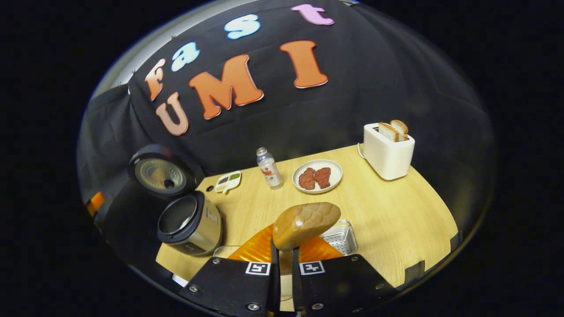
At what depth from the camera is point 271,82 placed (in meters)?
0.562

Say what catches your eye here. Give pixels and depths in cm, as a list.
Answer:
- table (396,211): 28.3 cm
- wooden spoon (305,224): 7.5 cm

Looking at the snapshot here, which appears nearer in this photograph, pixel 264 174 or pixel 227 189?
pixel 264 174

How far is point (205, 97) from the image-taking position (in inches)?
24.04

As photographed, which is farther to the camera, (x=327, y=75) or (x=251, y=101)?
(x=251, y=101)

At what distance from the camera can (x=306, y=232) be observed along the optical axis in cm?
7.5

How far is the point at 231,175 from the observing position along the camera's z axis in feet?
2.624

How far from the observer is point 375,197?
36.8 cm

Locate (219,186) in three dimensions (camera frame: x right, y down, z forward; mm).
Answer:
(-351, 161, 719)

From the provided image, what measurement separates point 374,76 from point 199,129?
1040 mm

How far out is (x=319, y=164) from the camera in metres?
0.611

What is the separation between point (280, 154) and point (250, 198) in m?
0.346

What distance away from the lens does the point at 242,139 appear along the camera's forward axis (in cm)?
76.8

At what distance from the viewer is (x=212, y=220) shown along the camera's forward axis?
0.370 meters

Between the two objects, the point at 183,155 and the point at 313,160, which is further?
the point at 183,155

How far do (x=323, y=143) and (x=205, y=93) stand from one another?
0.717 m

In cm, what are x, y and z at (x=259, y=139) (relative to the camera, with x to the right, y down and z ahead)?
(-12.7, -13.7, 75.8)

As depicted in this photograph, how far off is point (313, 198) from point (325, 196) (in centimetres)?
4.4
